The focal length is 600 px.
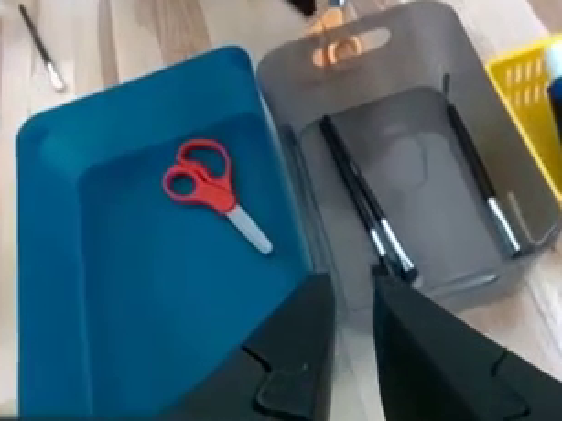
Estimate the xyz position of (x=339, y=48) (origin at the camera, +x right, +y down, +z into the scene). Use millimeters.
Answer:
(41, -114, 416)

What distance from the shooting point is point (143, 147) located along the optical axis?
0.50m

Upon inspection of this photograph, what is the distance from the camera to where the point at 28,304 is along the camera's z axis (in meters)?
0.39

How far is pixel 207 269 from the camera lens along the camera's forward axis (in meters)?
0.44

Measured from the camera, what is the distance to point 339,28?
1.322ft

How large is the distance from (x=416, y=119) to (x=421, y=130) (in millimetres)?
11

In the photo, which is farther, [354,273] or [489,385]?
[354,273]

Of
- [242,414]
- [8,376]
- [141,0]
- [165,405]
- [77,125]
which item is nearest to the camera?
[242,414]

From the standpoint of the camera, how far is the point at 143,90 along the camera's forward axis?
455 millimetres

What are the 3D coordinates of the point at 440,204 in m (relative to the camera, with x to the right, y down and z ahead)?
(0.111, -0.005, 0.412)

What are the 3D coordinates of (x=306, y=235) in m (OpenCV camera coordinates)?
(0.016, 0.015, 0.375)

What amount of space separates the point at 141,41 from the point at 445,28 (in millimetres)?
295

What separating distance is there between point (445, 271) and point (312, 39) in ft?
0.59

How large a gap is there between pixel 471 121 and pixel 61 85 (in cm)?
37.3

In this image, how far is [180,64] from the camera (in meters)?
0.44

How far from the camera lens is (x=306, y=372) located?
0.07 metres

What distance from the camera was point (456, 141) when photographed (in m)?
0.43

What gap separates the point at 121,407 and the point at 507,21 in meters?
0.41

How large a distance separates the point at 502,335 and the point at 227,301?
0.602 feet

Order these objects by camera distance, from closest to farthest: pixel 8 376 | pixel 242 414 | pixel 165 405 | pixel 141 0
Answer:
pixel 242 414, pixel 165 405, pixel 8 376, pixel 141 0

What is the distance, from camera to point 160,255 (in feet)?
1.48

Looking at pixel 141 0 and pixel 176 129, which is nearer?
pixel 176 129

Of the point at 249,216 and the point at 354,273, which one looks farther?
the point at 249,216
